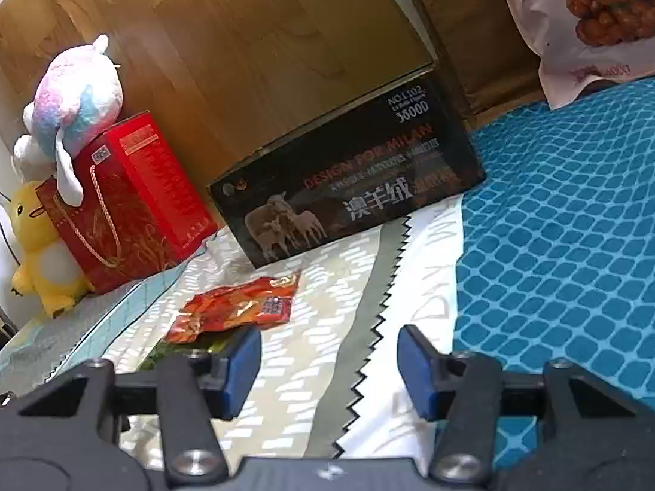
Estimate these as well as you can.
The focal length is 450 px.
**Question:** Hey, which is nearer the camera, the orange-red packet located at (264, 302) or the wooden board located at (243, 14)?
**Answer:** The orange-red packet.

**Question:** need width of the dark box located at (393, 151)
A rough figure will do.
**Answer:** 79 mm.

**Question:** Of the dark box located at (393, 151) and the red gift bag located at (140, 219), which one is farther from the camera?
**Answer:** The red gift bag.

